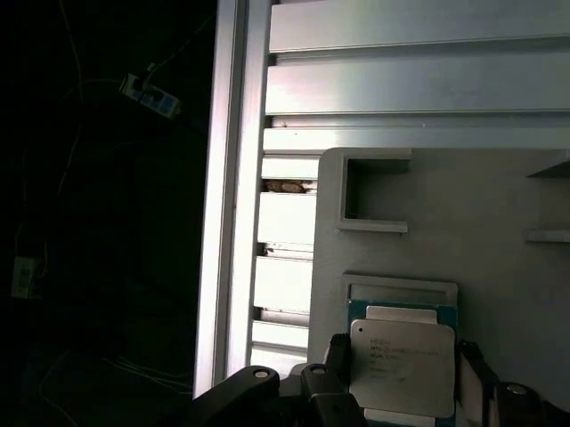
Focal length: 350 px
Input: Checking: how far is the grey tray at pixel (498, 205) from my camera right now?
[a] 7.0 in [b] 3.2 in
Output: a
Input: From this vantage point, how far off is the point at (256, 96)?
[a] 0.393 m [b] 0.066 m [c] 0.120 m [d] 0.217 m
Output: d
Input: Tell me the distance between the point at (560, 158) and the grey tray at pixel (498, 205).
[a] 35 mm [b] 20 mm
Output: a
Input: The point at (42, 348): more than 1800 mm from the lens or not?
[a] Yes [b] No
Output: b
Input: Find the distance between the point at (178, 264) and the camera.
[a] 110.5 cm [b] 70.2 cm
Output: a
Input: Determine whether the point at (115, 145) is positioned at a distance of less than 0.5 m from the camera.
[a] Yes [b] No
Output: b
